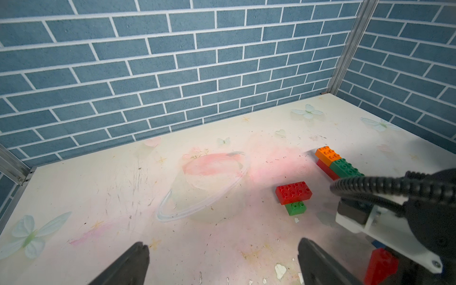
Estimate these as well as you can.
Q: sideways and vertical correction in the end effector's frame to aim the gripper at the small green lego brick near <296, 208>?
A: 15.2 cm right, 15.5 cm down.
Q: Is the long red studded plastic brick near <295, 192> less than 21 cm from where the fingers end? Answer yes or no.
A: No.
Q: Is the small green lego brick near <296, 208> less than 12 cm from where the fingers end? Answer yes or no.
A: No.
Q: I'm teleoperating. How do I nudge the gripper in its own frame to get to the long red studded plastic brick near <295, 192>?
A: 14.8 cm right, 12.8 cm down, 19.4 cm forward.
